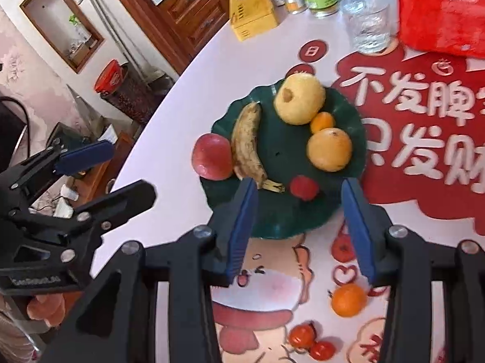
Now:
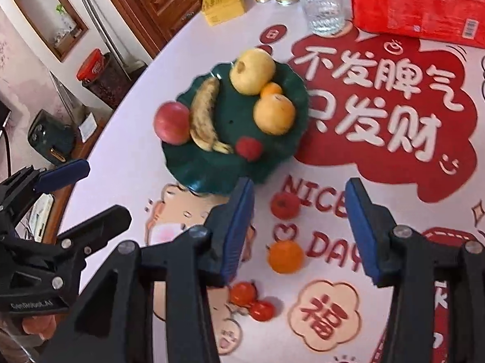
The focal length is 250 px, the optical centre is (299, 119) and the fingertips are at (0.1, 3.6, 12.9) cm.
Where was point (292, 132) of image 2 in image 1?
[348, 168]
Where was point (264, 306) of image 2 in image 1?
[325, 347]
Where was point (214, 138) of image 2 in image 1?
[262, 176]
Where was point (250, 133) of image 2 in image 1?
[303, 170]
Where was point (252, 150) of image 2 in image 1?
[308, 189]
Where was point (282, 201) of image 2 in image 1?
[343, 244]
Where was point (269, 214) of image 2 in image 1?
[329, 258]
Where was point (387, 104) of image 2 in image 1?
[442, 133]
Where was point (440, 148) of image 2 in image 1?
out of view
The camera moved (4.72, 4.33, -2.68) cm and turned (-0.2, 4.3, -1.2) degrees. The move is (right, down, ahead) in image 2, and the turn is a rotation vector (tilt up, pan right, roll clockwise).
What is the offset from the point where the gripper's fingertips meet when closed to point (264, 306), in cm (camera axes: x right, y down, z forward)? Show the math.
Match in image 1: (325, 347)
Lens distortion: too large to triangulate
Depth by eye ~ 21.3 cm
Right of the camera ~ -3.8 cm
Down from the camera ~ 20.3 cm
Offset = (right, down, depth) - fingertips = (-3.8, 20.3, 21.3) - (0.1, 3.6, 12.9) = (-3.9, 16.7, 8.4) cm
Is that point where the fingertips would close? no
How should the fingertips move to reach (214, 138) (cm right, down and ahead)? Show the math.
Match in image 1: (262, 176)
Lens distortion: small
With the camera's turn undone = (262, 176) rotated by (0.2, -4.3, 1.2) degrees = (241, 175)
Parallax in y = 175 - 138 = 37 px
Pixels from centre = 175 - 119 = 56 px
Depth = (focal length * move down - pixels from centre * move ahead) / parallax = (250 * 4.33 - 56 * (-2.68)) / 37 = (1082.5 - (-150.08)) / 37 = 1232.58 / 37 = 33.3 cm
Right of the camera ~ -11.8 cm
Down from the camera ~ 2.7 cm
Offset = (right, down, depth) - fingertips = (-11.8, 2.7, 33.3) - (0.1, 3.6, 12.9) = (-11.9, -0.9, 20.4) cm
Is that point where the fingertips would close? no
